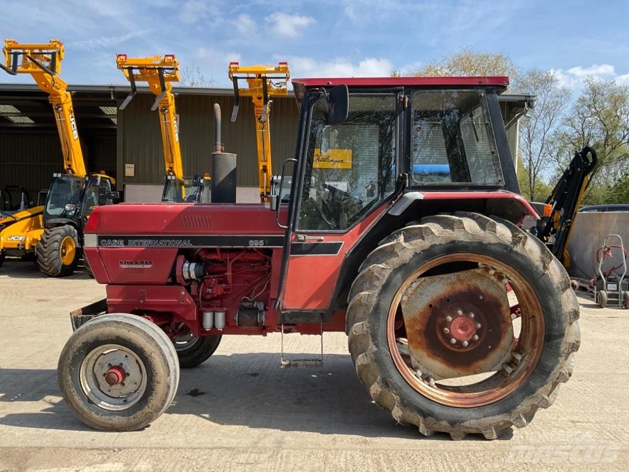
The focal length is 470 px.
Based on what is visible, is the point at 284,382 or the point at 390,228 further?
the point at 284,382

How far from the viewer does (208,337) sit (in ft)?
14.2

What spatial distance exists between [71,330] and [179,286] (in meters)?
3.22

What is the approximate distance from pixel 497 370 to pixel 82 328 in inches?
112

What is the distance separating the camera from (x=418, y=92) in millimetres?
3166

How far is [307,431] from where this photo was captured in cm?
318

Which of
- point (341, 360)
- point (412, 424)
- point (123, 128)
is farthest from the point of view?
point (123, 128)

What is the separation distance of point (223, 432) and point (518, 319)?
482cm

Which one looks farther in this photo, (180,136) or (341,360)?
(180,136)

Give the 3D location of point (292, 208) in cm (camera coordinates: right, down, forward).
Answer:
(-16, -19, 324)

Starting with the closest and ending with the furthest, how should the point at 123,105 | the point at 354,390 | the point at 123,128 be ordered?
the point at 354,390 < the point at 123,105 < the point at 123,128

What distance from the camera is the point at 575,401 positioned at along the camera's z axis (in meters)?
3.71

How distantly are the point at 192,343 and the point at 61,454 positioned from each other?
5.31ft

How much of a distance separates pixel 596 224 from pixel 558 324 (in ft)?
27.3

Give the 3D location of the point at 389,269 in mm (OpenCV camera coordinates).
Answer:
(477, 212, 2957)

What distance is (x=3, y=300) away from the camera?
801 cm

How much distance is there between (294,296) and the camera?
10.6ft

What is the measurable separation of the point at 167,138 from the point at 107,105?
714cm

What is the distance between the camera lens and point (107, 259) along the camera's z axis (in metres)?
3.56

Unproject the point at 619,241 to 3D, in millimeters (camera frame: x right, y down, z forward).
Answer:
(6151, 118, 9414)

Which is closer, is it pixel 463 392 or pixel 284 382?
pixel 463 392

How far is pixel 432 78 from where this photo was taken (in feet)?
10.3

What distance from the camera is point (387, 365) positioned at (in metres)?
2.97
